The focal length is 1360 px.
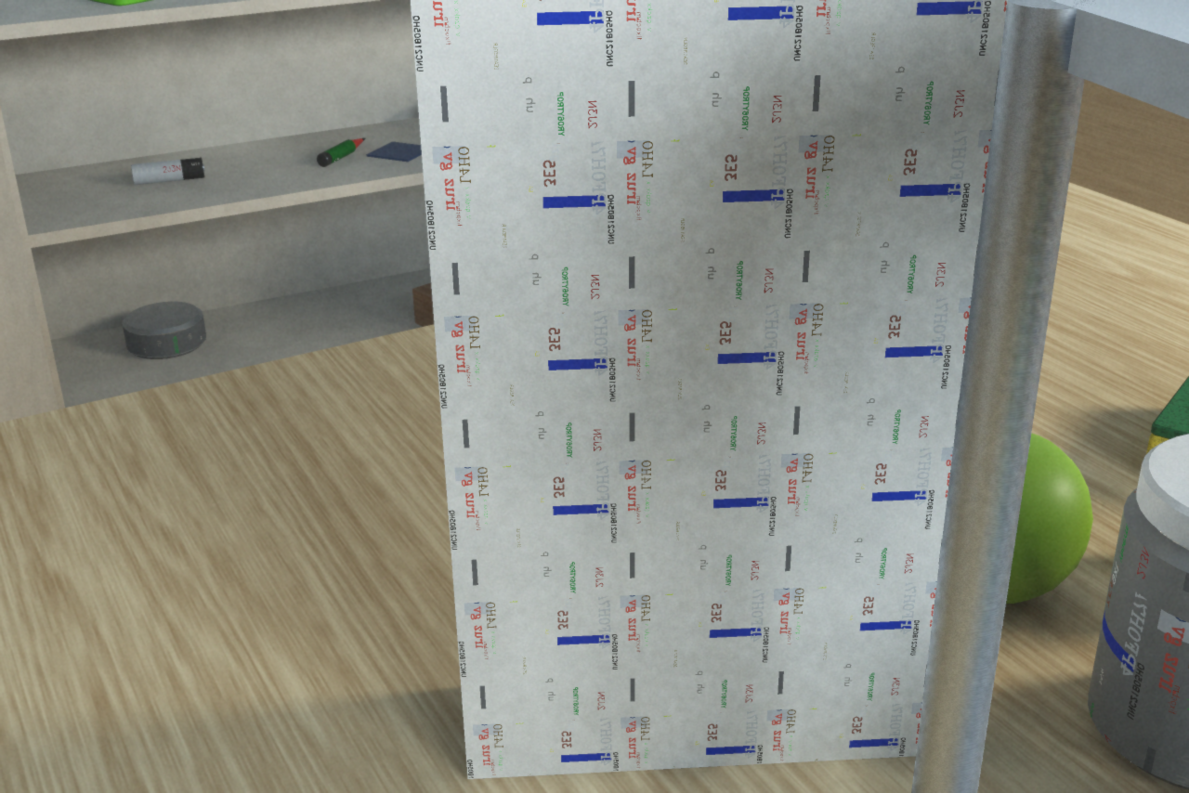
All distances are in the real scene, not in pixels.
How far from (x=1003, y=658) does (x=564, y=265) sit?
0.272m

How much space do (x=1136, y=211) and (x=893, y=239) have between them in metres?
0.705

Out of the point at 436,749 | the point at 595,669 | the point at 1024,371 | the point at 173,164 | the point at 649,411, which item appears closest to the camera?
the point at 1024,371

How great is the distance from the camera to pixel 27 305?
126.1 cm

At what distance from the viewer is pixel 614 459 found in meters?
0.439

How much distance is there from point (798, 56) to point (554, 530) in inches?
6.71

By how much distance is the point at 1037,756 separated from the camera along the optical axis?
50.4cm

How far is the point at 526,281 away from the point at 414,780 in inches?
7.90

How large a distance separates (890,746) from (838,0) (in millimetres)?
272

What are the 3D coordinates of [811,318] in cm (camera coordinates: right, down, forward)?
(6.7, -2.4, 42.0)

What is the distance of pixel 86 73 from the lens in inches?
56.00

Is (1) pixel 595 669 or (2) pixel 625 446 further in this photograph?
(1) pixel 595 669

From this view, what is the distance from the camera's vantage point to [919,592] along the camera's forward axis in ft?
1.542

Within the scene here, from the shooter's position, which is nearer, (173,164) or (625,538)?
(625,538)

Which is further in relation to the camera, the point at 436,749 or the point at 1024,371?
the point at 436,749

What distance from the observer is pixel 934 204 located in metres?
0.406

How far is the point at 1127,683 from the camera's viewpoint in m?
0.485

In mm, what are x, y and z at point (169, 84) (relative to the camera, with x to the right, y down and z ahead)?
(-457, -335, 1465)

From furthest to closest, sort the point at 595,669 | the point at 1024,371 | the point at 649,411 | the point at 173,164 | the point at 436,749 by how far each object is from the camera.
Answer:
1. the point at 173,164
2. the point at 436,749
3. the point at 595,669
4. the point at 649,411
5. the point at 1024,371

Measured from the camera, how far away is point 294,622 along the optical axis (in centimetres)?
58.4

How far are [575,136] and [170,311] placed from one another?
119.8 cm

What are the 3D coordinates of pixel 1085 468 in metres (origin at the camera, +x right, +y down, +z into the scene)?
(0.249, 0.036, 0.690)

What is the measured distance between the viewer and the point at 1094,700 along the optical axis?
0.509 metres
